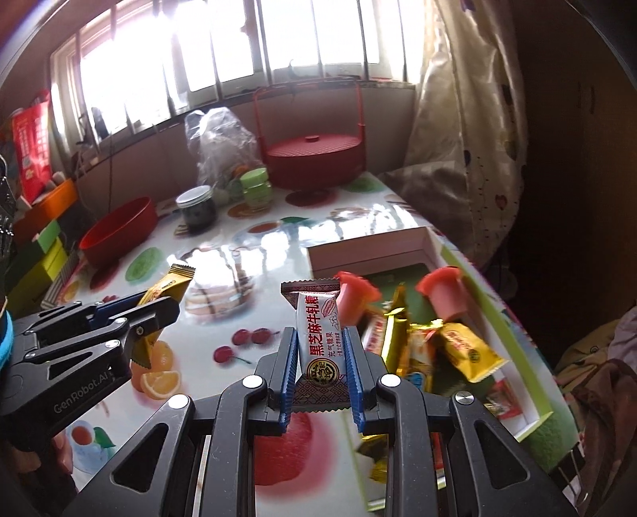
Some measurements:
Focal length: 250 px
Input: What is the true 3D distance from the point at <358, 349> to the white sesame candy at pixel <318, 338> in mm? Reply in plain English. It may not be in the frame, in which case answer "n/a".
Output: approx 20mm
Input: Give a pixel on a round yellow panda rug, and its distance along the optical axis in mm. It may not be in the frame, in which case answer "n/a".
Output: n/a
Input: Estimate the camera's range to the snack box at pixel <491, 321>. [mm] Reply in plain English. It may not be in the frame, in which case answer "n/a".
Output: Close to 173mm.
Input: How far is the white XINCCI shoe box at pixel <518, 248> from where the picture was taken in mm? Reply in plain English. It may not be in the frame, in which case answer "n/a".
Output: n/a
